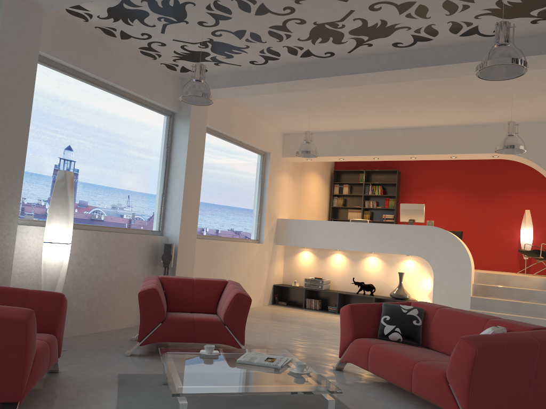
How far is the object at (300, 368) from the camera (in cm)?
343.6
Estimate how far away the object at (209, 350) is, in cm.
376.9
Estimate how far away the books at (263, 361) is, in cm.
365.2
